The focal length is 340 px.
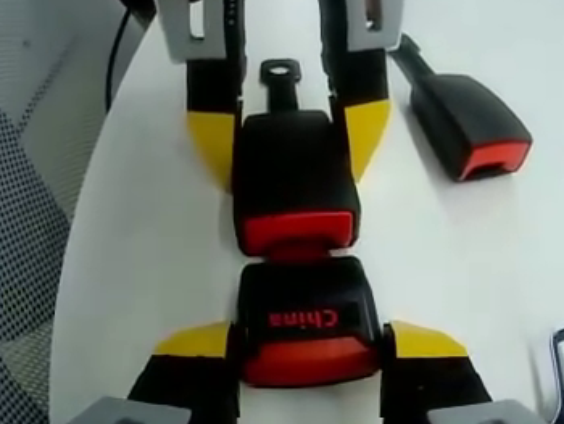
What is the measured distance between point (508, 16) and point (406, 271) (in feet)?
1.200

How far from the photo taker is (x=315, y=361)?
0.110 metres

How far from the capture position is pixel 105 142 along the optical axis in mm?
205

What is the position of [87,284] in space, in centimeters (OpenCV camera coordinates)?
(-9.7, 3.8, 14.9)

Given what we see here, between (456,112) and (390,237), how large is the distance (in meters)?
0.080

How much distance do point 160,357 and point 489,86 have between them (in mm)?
281

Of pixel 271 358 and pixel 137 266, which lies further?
pixel 137 266

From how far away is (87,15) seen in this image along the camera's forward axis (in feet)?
0.741

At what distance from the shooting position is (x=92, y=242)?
163mm

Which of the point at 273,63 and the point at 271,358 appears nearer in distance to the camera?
the point at 271,358

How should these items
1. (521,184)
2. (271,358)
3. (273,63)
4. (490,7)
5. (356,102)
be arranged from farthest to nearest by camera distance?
(490,7) > (273,63) > (521,184) > (356,102) > (271,358)

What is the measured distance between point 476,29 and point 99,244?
14.71 inches

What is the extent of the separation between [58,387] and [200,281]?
91 millimetres

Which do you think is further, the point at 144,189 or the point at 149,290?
the point at 144,189

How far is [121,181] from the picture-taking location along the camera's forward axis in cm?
18.6

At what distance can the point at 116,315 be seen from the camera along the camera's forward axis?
141mm

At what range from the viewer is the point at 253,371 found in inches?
4.33

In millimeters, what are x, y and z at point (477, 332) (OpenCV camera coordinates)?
(88, 57, 131)

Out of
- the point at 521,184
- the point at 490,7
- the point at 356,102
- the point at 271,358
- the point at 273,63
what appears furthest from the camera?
the point at 490,7

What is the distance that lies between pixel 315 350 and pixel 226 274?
0.060 meters

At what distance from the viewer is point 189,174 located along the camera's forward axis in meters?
0.187

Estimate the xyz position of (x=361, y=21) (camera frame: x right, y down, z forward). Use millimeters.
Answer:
(30, -73, 114)

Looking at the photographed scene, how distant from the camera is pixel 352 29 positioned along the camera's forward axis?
0.382 feet
